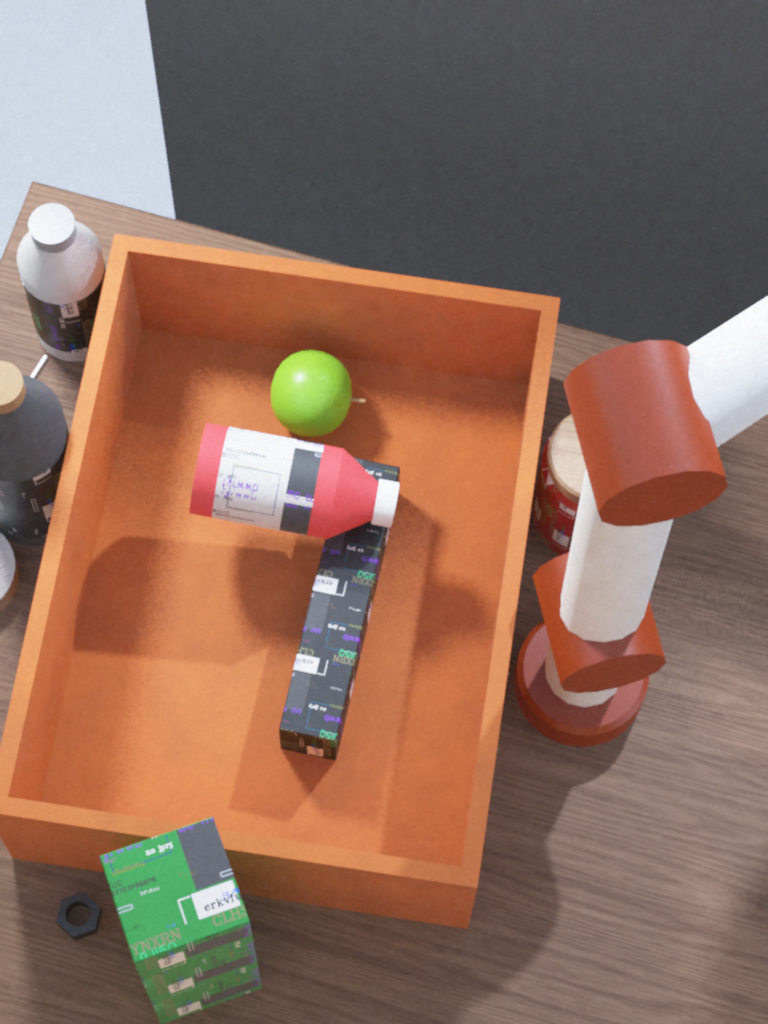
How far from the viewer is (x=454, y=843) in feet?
5.02

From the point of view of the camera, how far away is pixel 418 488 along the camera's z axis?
63.91 inches

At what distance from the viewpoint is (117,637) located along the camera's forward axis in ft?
5.18

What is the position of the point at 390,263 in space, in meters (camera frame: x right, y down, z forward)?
(0.006, -0.237, 2.231)

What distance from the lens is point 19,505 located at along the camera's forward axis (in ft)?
5.04

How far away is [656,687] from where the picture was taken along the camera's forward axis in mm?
1575

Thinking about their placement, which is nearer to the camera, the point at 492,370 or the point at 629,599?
the point at 629,599

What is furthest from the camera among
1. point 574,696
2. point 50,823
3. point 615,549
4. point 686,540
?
point 686,540

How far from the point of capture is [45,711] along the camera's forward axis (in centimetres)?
150.4

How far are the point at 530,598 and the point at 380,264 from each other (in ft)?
2.34

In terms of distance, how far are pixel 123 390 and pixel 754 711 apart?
19.09 inches

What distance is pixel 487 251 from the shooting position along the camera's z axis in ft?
7.07

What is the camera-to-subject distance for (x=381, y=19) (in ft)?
6.09

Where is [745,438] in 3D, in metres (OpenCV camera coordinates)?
(0.254, -0.052, 1.644)

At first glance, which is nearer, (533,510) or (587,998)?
(587,998)

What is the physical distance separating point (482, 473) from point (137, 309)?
0.27 m

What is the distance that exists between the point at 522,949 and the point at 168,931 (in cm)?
29.6
